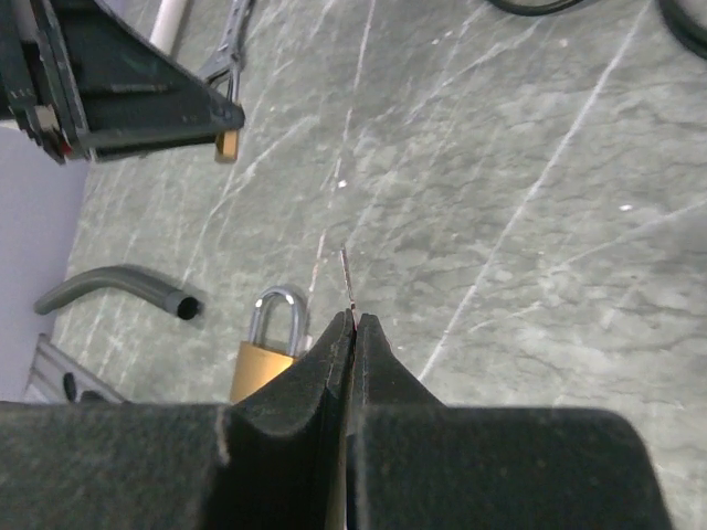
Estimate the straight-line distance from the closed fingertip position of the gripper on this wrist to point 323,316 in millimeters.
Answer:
218

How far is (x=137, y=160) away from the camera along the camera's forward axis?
61.3 centimetres

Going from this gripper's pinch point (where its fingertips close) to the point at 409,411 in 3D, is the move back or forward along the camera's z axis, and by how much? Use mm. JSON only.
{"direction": "back", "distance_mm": 116}

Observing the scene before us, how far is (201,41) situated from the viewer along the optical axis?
0.552m

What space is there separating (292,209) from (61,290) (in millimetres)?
430

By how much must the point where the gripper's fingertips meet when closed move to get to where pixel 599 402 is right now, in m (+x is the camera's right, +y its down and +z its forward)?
(0.122, 0.051, 0.085)

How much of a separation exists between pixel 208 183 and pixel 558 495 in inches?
19.87

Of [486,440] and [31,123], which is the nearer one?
[486,440]

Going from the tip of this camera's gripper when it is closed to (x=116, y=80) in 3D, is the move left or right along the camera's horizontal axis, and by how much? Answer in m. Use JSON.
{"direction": "left", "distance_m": 0.117}

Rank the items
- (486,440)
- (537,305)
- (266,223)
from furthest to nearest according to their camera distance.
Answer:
(266,223)
(537,305)
(486,440)

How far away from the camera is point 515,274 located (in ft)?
0.893

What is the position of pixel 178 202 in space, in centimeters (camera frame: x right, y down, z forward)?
(-19.0, -6.8, 52.9)

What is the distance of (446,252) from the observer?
0.304m

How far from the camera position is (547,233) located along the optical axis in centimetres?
26.3

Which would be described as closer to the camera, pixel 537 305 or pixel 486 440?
pixel 486 440

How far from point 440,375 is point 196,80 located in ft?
0.717

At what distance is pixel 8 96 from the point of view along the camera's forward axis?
0.743 ft

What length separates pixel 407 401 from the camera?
79 millimetres

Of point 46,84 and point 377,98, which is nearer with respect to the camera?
point 46,84

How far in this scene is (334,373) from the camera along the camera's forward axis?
9.4 centimetres

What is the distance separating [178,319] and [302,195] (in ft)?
0.656

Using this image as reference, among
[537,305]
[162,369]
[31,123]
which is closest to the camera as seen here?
[31,123]

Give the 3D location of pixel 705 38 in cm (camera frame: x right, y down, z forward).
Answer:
(16.9, -10.9, 22.0)

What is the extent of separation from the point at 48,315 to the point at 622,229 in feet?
2.519

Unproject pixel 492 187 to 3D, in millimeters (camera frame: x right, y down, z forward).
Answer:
(85, -48, 290)

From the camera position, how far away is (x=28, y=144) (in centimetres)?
67.5

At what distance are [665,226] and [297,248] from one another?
10.25 inches
